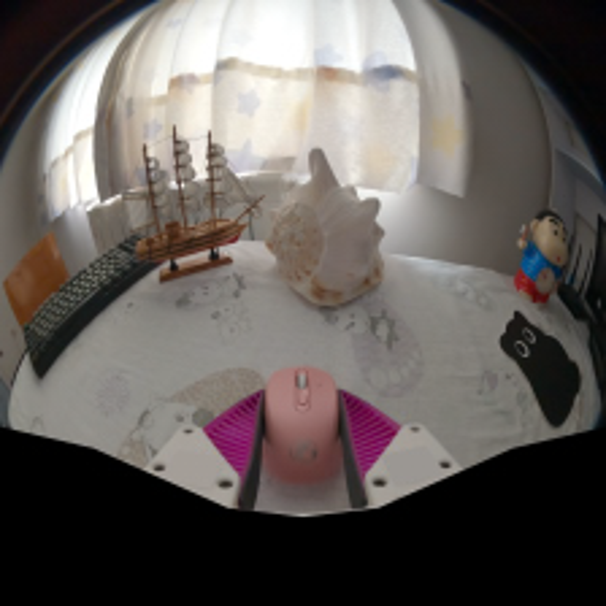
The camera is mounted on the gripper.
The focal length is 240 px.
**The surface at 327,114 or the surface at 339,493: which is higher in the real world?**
The one that's higher is the surface at 327,114.

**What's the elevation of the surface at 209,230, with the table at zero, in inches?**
Relative to the table, the height of the surface at 209,230 is 2.7 in.

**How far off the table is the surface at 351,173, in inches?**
Relative to the table, the height of the surface at 351,173 is 5.1 in.

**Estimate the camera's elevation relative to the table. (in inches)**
The lens's height over the table is 7.8 in.

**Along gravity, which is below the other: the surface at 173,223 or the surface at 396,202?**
The one that's lower is the surface at 396,202.

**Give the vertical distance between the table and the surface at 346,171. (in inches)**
Measured up from the table, the surface at 346,171 is at 5.3 in.

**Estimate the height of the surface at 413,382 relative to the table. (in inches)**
Measured up from the table, the surface at 413,382 is at 0.0 in.

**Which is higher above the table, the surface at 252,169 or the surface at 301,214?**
The one that's higher is the surface at 252,169.

